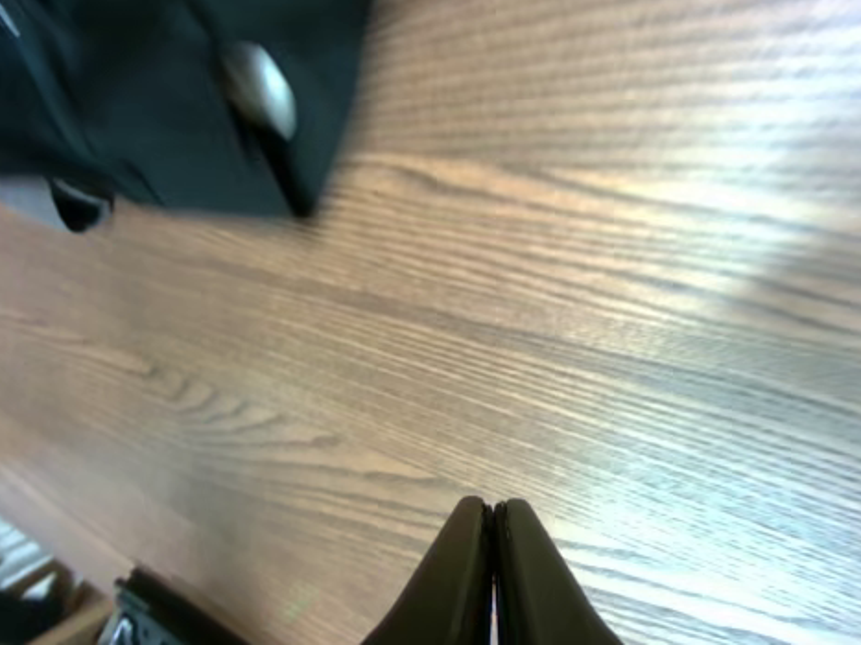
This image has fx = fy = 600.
| forward distance from fingertips along the gripper's pointing direction to the black garment located at column 63, row 85 | 30 cm |
| TCP lateral offset to the black garment located at column 63, row 85 | left 26 cm |
